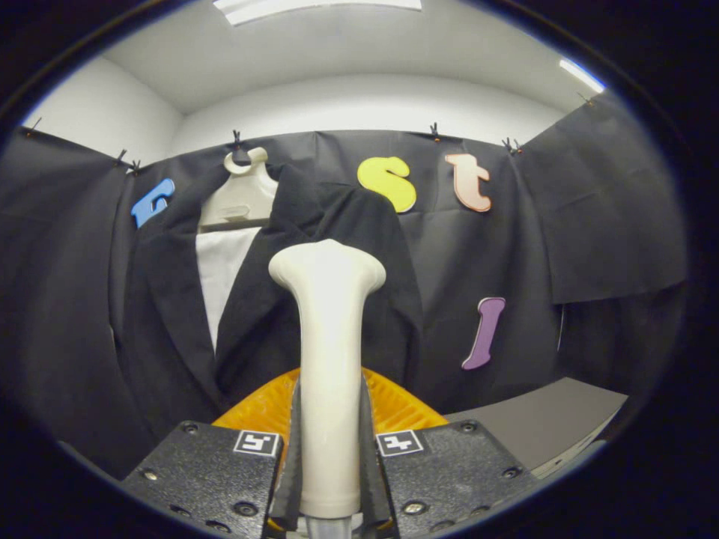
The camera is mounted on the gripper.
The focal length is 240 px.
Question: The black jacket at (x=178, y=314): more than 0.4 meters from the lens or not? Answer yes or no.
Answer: No.

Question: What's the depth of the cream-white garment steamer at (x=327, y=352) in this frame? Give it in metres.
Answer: Roughly 0.113 meters.

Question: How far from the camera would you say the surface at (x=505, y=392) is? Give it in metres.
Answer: Roughly 0.698 meters.

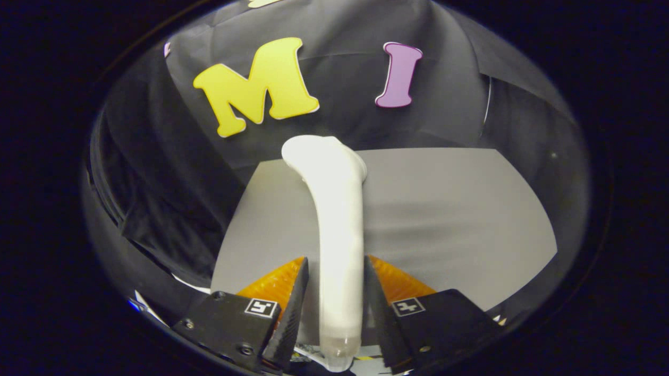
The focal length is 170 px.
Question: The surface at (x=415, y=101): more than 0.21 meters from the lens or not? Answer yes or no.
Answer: Yes.

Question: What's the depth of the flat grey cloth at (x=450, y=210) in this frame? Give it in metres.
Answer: Roughly 0.162 meters.

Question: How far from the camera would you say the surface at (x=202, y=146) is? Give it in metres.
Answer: Roughly 0.147 meters.

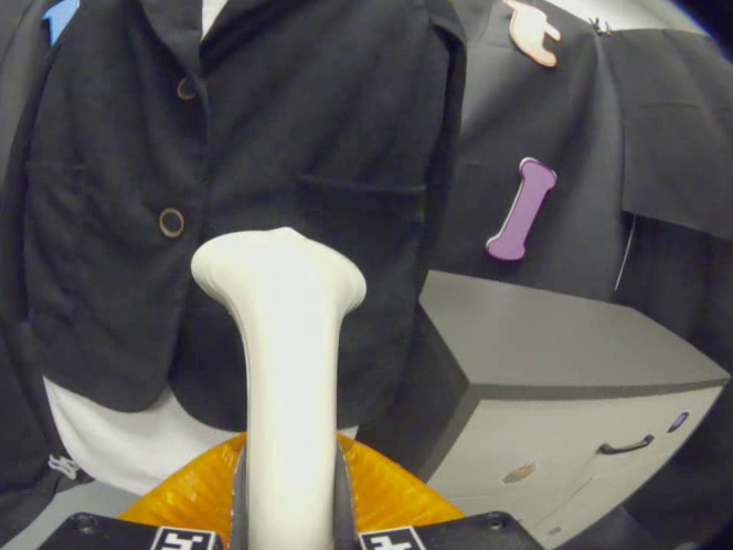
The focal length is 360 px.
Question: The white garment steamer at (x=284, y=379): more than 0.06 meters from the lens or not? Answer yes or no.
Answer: Yes.

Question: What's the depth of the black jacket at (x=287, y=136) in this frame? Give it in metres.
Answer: Roughly 0.245 meters.

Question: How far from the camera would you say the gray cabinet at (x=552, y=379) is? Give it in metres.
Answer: Roughly 0.241 meters.

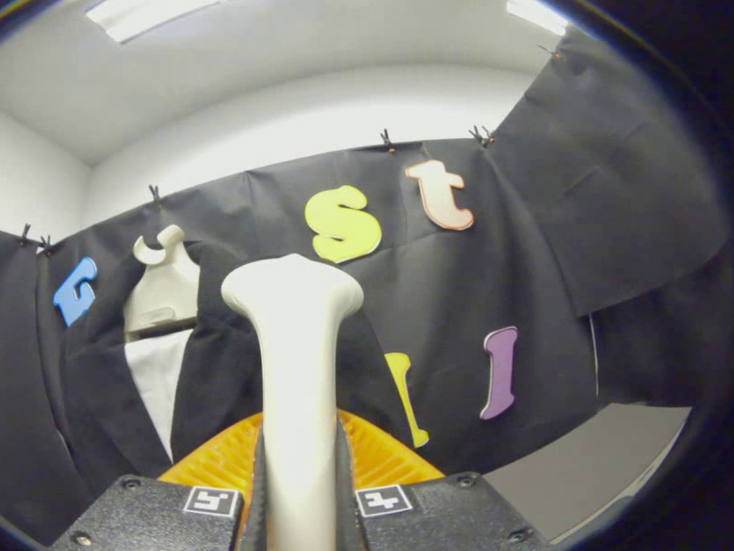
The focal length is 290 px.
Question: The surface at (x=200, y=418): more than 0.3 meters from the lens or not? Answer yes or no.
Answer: No.

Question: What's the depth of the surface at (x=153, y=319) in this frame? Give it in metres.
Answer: Roughly 0.234 meters.

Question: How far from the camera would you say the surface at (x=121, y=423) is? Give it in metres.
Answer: Roughly 0.165 meters.

